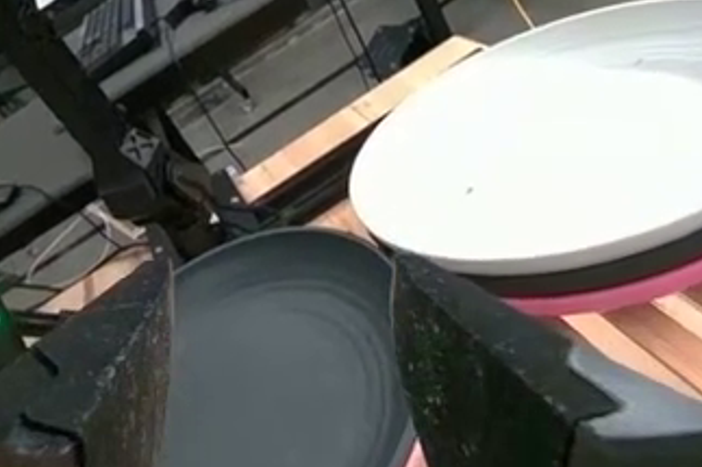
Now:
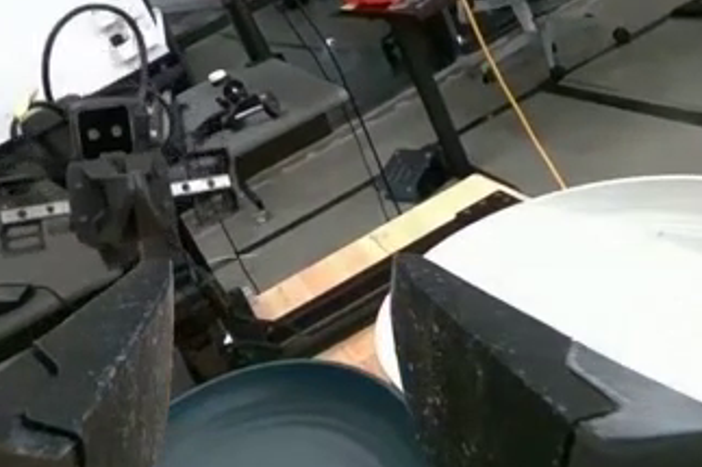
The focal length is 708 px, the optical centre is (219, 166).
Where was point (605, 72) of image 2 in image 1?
out of view
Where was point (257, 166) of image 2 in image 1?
[239, 53]
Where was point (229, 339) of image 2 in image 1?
[215, 218]
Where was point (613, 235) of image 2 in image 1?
[589, 67]
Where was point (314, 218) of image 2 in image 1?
[299, 103]
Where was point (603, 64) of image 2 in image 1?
out of view
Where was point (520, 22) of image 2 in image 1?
out of view
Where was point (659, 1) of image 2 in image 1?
out of view
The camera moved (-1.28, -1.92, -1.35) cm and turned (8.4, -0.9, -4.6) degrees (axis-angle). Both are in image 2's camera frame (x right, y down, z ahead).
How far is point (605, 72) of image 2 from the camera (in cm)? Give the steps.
Same point in image 1: out of view, so can't triangulate
Depth by eye ~ 295.3 cm
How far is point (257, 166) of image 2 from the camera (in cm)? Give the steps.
Same point in image 1: (239, 53)
Lens distortion: small
With the camera's turn undone = (239, 53) rotated by (-8.4, 0.9, 4.6) degrees = (255, 160)
Disparity in y = 160 - 166 = -6 px, too small to triangulate
Depth by eye ~ 108.1 cm
